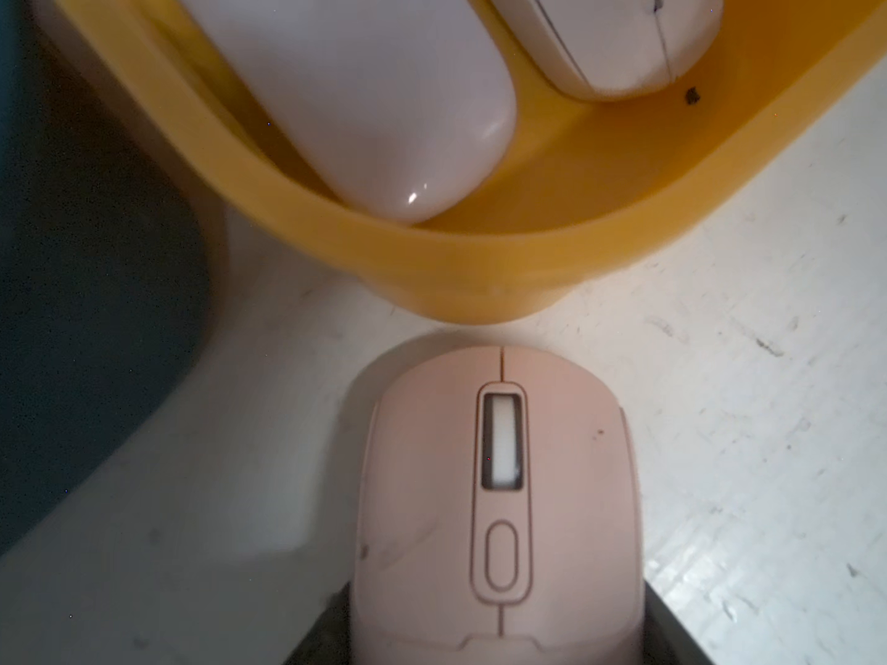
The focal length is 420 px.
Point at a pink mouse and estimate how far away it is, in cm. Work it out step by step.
Pixel: (499, 513)
Edges: (356, 542), (641, 542)
Apparent size = 641 - 356 = 285 px
Physical size ~ 5.4 cm
Distance = focal length * physical size / apparent size = 420 * 5.4 / 285 = 8.0 cm
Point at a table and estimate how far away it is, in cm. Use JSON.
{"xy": [865, 383], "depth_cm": 11.9}
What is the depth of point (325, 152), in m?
0.097
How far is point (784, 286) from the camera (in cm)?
12.2
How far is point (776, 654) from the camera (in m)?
0.105
